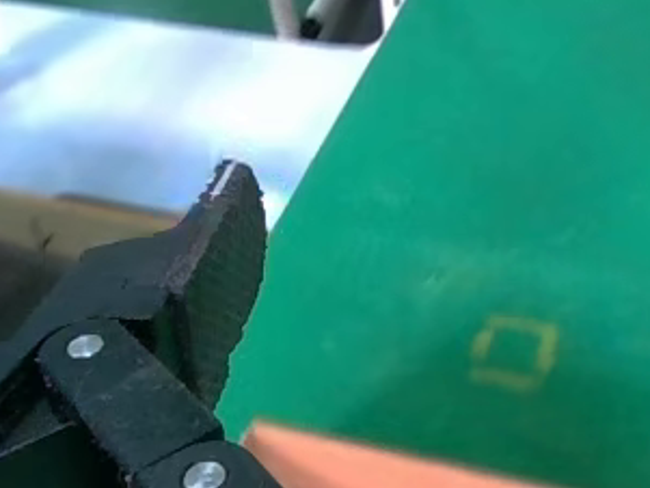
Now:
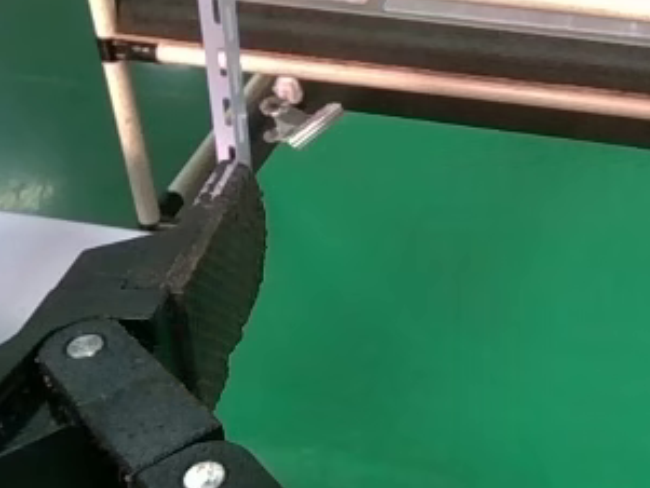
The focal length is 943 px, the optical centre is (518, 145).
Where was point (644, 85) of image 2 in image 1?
out of view
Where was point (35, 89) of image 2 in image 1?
out of view
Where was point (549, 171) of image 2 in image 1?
out of view
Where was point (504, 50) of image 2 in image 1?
out of view
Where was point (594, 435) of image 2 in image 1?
out of view
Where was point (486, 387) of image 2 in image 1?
out of view
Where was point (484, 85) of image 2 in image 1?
out of view
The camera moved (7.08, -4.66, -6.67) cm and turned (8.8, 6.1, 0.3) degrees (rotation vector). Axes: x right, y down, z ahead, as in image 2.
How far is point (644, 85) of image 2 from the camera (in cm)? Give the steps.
Match in image 1: out of view, so can't triangulate
Depth by eye ≈ 101.9 cm
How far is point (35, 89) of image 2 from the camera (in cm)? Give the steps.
Match in image 1: out of view, so can't triangulate
Depth by eye ≈ 234.7 cm
